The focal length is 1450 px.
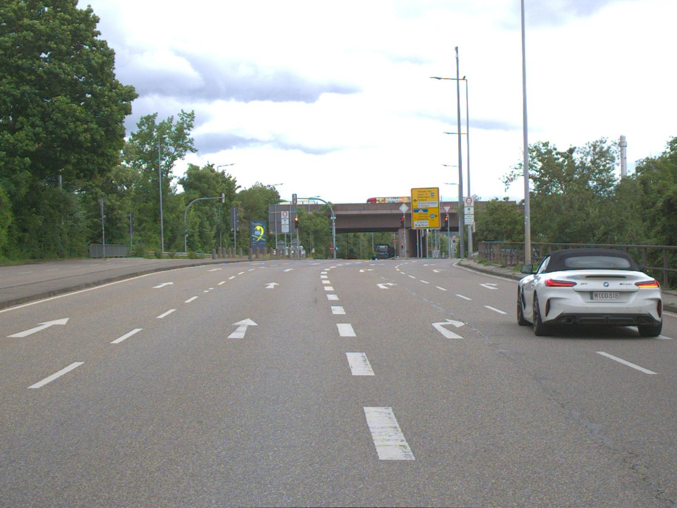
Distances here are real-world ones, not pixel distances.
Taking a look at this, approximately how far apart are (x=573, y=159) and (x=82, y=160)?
27.1 metres

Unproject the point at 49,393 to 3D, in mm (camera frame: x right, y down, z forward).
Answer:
(-2819, 1349, 14148)

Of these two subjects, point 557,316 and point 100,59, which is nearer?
point 557,316

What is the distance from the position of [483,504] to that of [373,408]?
4573 mm

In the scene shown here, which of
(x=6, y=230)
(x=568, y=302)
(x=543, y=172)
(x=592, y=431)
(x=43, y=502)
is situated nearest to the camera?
(x=43, y=502)

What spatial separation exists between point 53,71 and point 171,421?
66.1m

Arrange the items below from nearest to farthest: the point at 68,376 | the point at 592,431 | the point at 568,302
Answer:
the point at 592,431 < the point at 68,376 < the point at 568,302

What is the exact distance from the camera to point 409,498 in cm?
844

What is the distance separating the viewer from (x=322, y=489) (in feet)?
29.0

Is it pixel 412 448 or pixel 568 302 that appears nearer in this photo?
pixel 412 448

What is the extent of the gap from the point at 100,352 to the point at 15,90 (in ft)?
193

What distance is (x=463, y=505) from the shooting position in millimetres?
8340

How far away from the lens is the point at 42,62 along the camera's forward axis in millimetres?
76399

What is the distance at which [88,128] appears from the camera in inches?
3032

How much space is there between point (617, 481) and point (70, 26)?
69813 millimetres

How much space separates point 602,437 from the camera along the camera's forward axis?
36.5 ft

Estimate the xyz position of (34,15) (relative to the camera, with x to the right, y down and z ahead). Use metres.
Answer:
(-15.97, -12.42, 76.14)

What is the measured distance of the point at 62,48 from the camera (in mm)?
76228

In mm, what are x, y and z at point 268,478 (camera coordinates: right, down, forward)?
(-447, 1415, 9232)

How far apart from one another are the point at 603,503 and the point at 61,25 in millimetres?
71466

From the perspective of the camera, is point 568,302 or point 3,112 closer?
point 568,302

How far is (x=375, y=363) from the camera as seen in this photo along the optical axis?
57.2ft

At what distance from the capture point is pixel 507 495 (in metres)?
8.78
